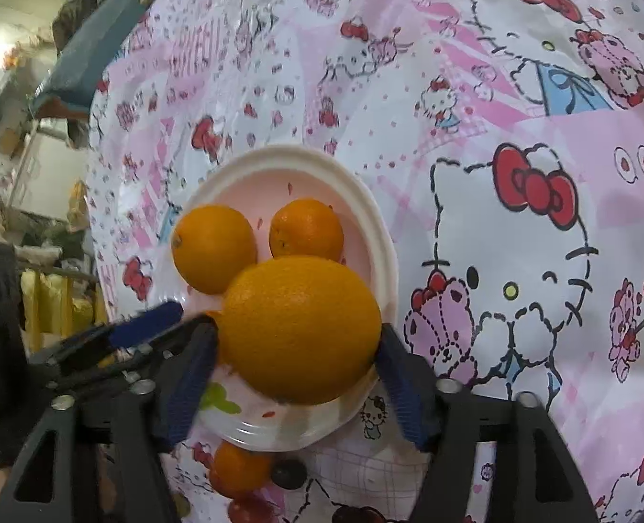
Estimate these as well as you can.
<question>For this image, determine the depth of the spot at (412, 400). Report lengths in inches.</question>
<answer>2.9</answer>
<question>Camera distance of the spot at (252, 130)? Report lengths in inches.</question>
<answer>8.4</answer>
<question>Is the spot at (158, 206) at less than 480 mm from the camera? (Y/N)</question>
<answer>Y</answer>
